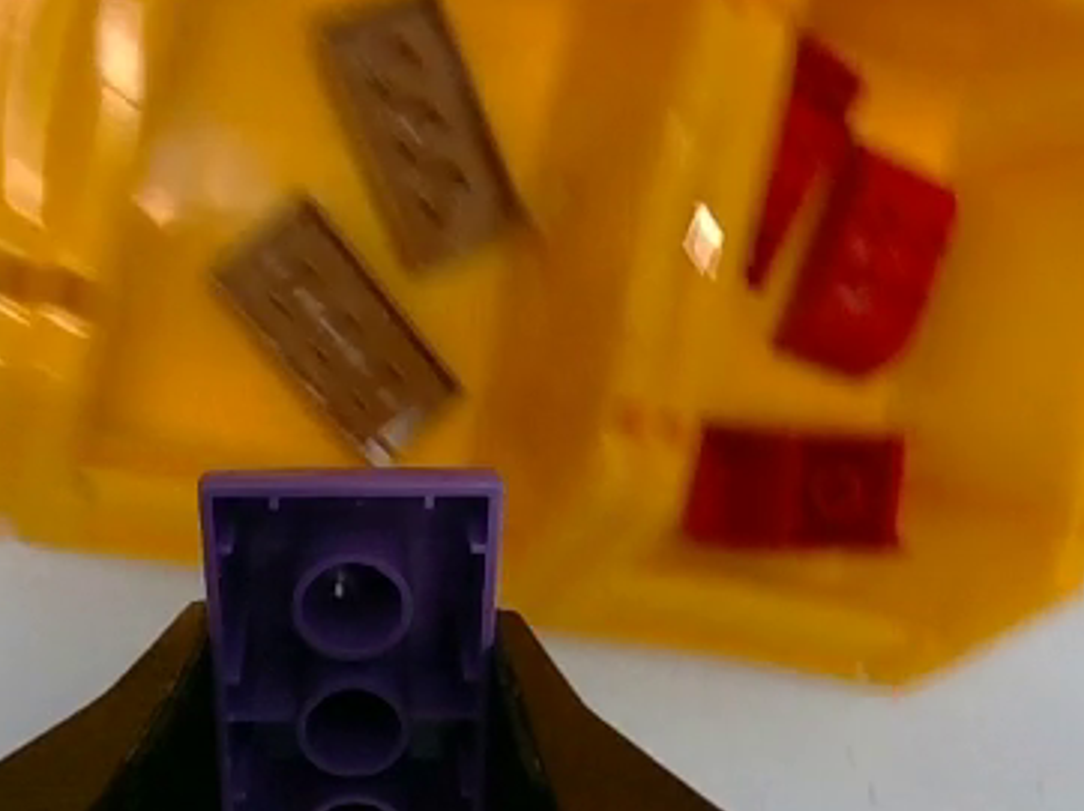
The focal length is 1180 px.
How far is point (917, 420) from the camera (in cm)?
33.0
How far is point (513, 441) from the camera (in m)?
0.293
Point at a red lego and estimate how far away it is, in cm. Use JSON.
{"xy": [875, 255], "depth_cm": 30.9}
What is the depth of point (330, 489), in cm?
11.8
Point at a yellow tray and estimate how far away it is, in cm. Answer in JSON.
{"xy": [76, 94], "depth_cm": 21.5}
